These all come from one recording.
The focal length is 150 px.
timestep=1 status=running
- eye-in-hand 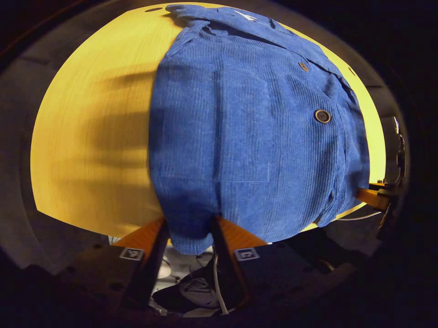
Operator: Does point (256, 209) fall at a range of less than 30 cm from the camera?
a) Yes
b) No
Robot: a
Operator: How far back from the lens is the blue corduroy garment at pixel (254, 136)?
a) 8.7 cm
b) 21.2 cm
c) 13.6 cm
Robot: c
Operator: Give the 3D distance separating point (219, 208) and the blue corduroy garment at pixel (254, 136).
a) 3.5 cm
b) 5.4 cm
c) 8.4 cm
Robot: c
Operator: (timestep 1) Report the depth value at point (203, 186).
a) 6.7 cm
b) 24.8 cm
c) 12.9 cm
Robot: c
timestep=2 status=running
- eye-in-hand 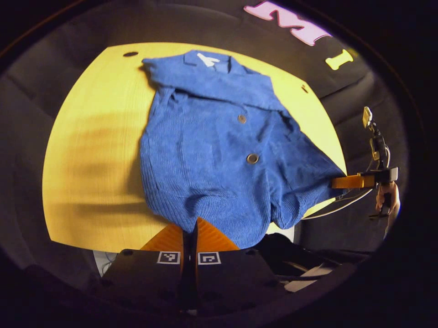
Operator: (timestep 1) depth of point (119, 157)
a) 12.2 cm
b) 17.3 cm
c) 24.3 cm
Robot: a
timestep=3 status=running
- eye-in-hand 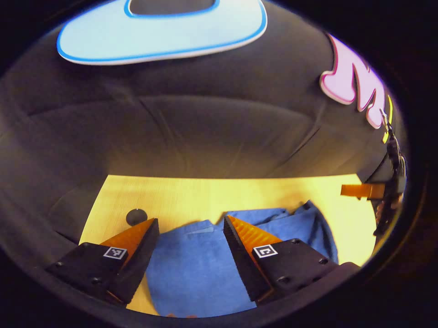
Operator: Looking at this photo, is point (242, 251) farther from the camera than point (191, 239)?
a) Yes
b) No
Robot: b
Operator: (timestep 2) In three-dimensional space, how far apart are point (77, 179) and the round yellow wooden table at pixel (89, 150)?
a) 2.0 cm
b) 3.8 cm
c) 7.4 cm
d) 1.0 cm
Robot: c
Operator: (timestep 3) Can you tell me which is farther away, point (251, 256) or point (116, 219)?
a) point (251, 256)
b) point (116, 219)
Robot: b
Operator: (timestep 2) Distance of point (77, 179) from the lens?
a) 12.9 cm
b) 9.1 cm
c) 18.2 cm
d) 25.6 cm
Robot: c
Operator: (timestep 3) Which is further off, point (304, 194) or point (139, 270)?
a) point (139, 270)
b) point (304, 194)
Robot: b
